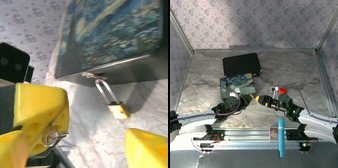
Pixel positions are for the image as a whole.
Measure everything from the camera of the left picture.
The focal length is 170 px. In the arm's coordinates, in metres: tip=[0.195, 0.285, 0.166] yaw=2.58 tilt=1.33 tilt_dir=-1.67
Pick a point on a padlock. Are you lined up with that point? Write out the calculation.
Padlock: pixel (117, 109)
Where the gripper would land if lowered vertically: (154, 147)
Error right in the image: about -0.091 m
Error up in the image: about 0.076 m
Image right, in the arm's axes = (cos(yaw), sin(yaw)) = (cos(2.58), sin(2.58)) = (-0.846, 0.533)
Image up, in the arm's axes = (-sin(yaw), cos(yaw)) = (-0.533, -0.846)
Move = error right * image right + error up * image up = -0.091 * (-0.846, 0.533) + 0.076 * (-0.533, -0.846) = (0.036, -0.113) m
New position = tip + move = (0.195, 0.285) + (0.036, -0.113) = (0.231, 0.172) m
Distance to move = sqrt(0.036^2 + (-0.113)^2) = 0.119 m
Lined up (within 0.02 m)? 0.119 >= 0.02, so no
